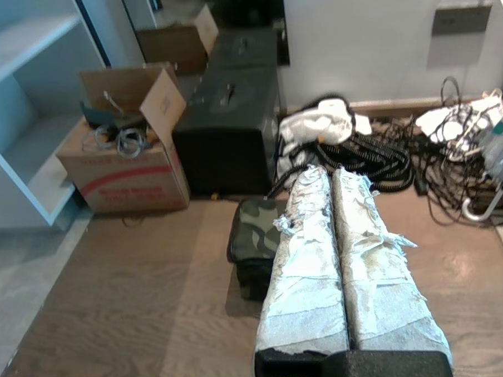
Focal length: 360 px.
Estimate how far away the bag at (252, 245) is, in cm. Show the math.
Actual size ~ 23.9 cm
Edge pixels: (242, 297), (262, 199)
Apparent size = sqrt((262 - 242)**2 + (297 - 199)**2) = 100 px
Distance from the camera = focal length * actual size / apparent size = 360 * 23.9 / 100 = 86.0 cm
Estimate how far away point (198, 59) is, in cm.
125.3
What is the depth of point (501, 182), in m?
0.90
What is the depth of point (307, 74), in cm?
128.2
